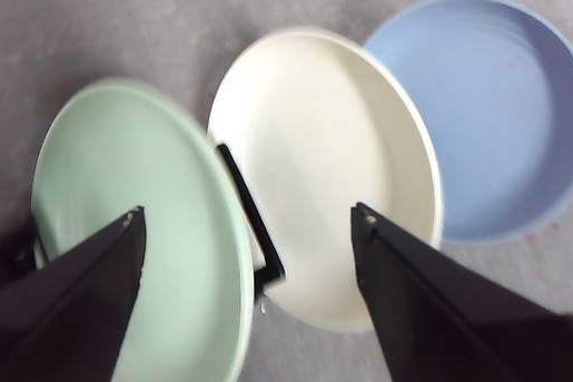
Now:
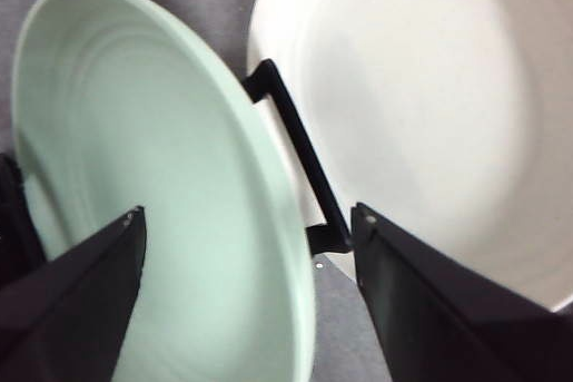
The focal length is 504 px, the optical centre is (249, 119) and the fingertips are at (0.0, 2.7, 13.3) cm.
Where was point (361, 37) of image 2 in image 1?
[286, 128]
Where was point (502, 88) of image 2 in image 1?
[374, 162]
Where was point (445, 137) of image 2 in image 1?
[344, 194]
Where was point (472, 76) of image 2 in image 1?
[356, 154]
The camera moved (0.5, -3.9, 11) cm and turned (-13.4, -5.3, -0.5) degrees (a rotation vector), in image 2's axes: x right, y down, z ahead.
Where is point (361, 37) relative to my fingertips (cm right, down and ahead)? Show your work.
Same point in image 1: (286, 128)
Lens distortion: small
With the camera's turn undone = (286, 128) rotated by (13.4, 5.3, 0.5) degrees = (335, 8)
Parallax in y = 8 - 37 = -29 px
Pixels from centre = 8 - 119 = -111 px
Depth = (focal length * move down - pixels from centre * move ahead) / parallax = (504 * (-3.9) - (-111) * 11) / (-29) = (-1965.6 - (-1221)) / (-29) = -744.6 / (-29) = 25.7 cm
Right of the camera = (x - centre x) * depth / focal length = (361 - 249) * 25.7 / 504 = 5.7 cm
Down from the camera = (y - centre y) * depth / focal length = (37 - 119) * 25.7 / 504 = -4.2 cm
From the fingertips = (right, down, depth) - fingertips = (5.7, -4.2, 25.7) - (0.0, 2.7, 13.3) = (5.7, -6.9, 12.4) cm
Is that point where the fingertips would close? no
